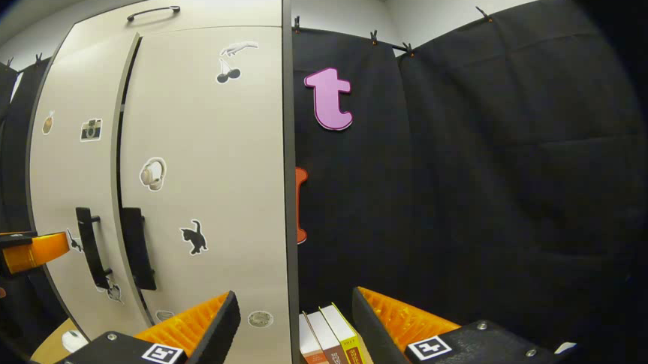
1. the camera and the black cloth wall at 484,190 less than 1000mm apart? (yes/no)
yes
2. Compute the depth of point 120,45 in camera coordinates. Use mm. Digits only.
225
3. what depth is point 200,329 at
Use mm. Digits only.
90
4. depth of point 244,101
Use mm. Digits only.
318
